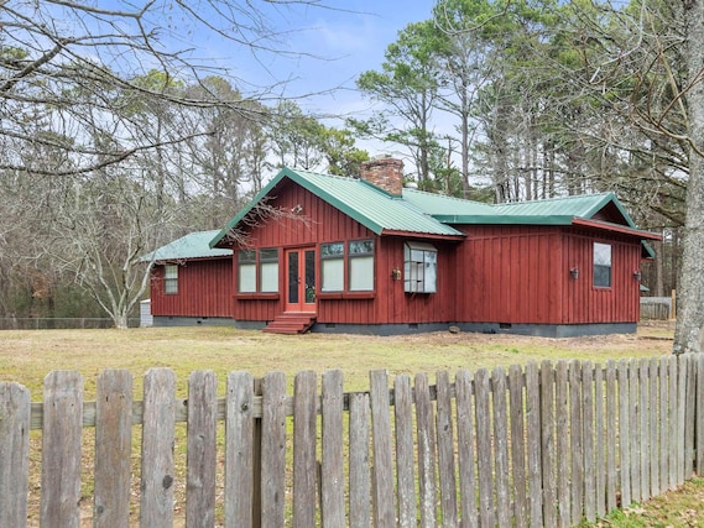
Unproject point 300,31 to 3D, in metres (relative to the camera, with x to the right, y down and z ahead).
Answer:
(-0.34, -1.53, 4.17)

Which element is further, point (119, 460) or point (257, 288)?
point (257, 288)

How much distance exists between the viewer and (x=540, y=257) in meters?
15.0

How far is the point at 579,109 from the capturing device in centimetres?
1690

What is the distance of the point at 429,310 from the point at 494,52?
14042mm

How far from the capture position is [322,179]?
682 inches

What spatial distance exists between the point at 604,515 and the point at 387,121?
29.8 metres

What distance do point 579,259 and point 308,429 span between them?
13906mm

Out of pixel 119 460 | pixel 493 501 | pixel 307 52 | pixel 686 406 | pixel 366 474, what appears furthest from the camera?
pixel 686 406

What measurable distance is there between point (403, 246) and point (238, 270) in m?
6.16

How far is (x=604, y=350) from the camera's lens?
41.2 feet

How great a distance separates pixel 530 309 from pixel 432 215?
3.82 meters

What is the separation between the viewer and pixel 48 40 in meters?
4.34

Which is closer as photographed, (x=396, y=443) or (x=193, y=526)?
(x=193, y=526)

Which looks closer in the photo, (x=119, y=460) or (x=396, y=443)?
(x=119, y=460)

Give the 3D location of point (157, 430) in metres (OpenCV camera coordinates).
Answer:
(-0.71, 0.61, 2.32)

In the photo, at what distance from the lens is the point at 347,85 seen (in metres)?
4.49

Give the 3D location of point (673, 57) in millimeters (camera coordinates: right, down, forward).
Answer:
(5317, -3415, 10389)

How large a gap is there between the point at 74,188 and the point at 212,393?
425 cm

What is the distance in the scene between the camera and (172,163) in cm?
515

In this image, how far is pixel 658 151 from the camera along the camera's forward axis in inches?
667

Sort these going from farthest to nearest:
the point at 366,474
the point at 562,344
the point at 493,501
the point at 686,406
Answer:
1. the point at 562,344
2. the point at 686,406
3. the point at 493,501
4. the point at 366,474

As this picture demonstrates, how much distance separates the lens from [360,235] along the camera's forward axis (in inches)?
619
